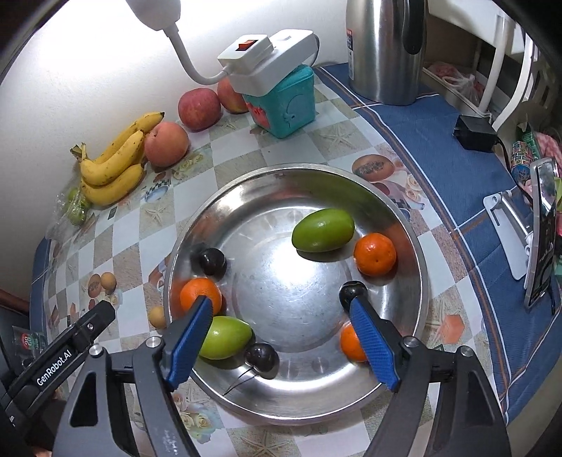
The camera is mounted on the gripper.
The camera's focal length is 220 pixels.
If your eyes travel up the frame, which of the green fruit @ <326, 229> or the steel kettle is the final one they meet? The steel kettle
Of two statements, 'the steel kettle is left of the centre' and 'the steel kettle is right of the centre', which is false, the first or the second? The first
